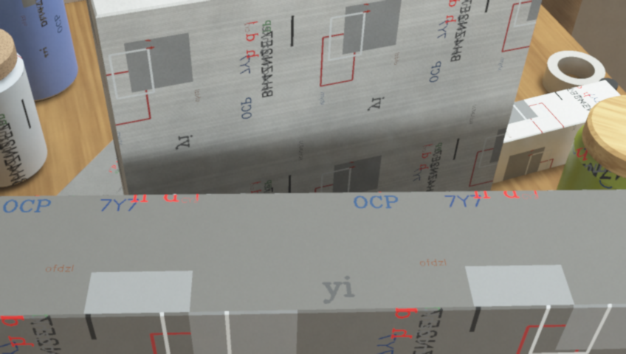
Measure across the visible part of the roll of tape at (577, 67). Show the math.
True span ≈ 5.1 cm
Edges: (543, 75), (599, 62)
Span in pixels = √((599 − 543)² + (75 − 62)²) = 57 px
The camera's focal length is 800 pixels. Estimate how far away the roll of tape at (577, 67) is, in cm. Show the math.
Depth = focal length × true span / span in pixels = 800 × 5.1 / 57 = 71.6 cm
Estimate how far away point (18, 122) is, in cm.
56.0
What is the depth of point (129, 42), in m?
0.300
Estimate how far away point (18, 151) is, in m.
0.572
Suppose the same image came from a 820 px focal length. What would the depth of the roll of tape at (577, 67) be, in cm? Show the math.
Depth = focal length × true span / span in pixels = 820 × 5.1 / 57 = 73.4 cm
